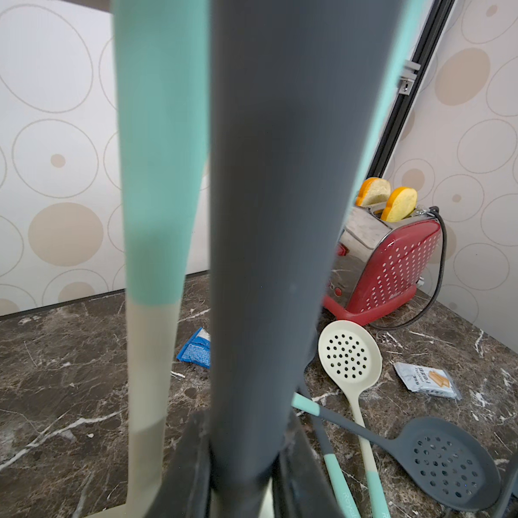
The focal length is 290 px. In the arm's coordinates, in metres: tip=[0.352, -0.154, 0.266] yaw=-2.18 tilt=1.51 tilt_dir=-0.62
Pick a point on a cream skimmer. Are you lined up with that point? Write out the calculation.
Cream skimmer: pixel (348, 356)
Spot straight below the gripper: below the image
Error right in the image ≈ 0.222 m
Error up in the image ≈ 0.274 m
Image right, in the arm's axes = (cos(yaw), sin(yaw)) = (cos(-2.18), sin(-2.18)) = (-0.572, -0.820)
Image up, in the arm's axes = (-sin(yaw), cos(yaw)) = (0.820, -0.572)
Move = error right × image right + error up × image up = 0.222 × (-0.572, -0.820) + 0.274 × (0.820, -0.572) = (0.098, -0.339) m
Target = tip + move = (0.352, -0.154) + (0.098, -0.339) = (0.450, -0.493) m
Distance to move = √(0.098² + (-0.339)²) = 0.353 m
Lined up (within 0.02 m)? 0.353 ≥ 0.02, so no
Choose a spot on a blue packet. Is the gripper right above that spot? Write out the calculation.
Blue packet: pixel (195, 348)
Spot straight below the gripper: below the image
Error right in the image ≈ -0.024 m
Error up in the image ≈ 0.250 m
Image right, in the arm's axes = (cos(yaw), sin(yaw)) = (cos(-2.18), sin(-2.18)) = (-0.572, -0.820)
Image up, in the arm's axes = (-sin(yaw), cos(yaw)) = (0.820, -0.572)
Move = error right × image right + error up × image up = -0.024 × (-0.572, -0.820) + 0.250 × (0.820, -0.572) = (0.219, -0.123) m
Target = tip + move = (0.352, -0.154) + (0.219, -0.123) = (0.571, -0.277) m
Distance to move = √(0.219² + (-0.123)²) = 0.251 m
Lined up (within 0.02 m)? 0.251 ≥ 0.02, so no
